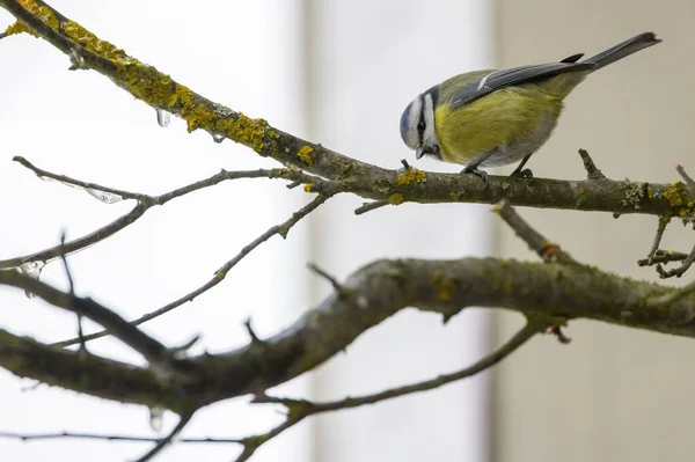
Does the blue tit at x=500, y=109 appear closer to the camera than pixel x=639, y=61 in this picture? Yes or no?
=> yes
which is deeper pixel x=548, y=284 or pixel x=656, y=14
=> pixel x=656, y=14
Report the depth value at pixel x=495, y=114. A rough figure will do.
=> 51 cm
Find the real distance, not the image one, between pixel x=548, y=284 and the blue tit at x=500, y=109. A rough figure will do.
=> 23 cm
